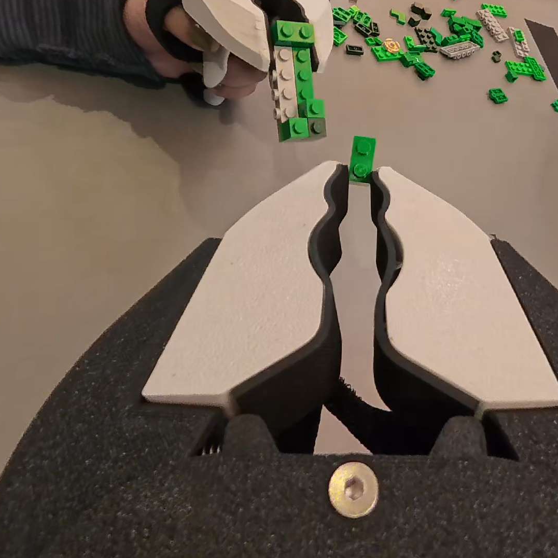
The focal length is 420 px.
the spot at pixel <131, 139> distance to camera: 11.1 inches
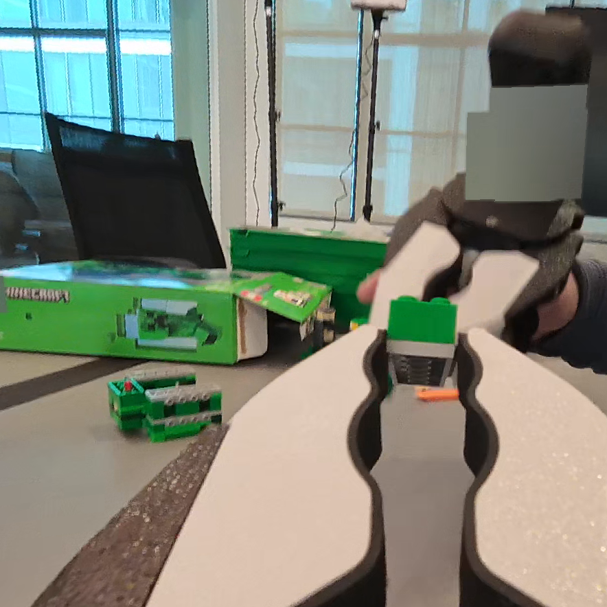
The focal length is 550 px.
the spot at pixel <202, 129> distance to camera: 186.4 inches
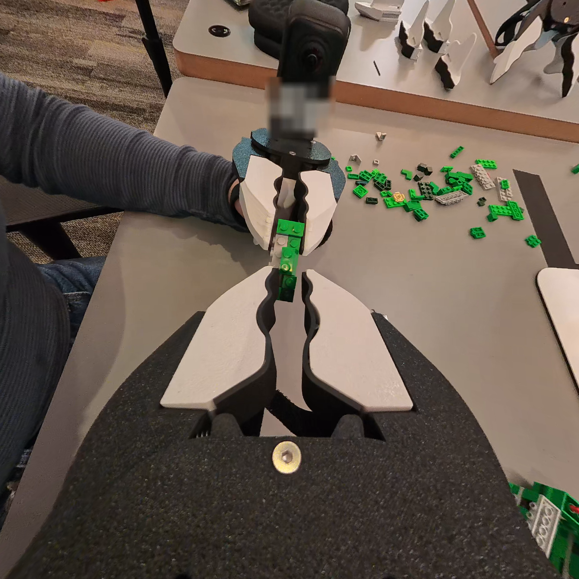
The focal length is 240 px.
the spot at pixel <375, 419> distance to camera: 2.4 inches
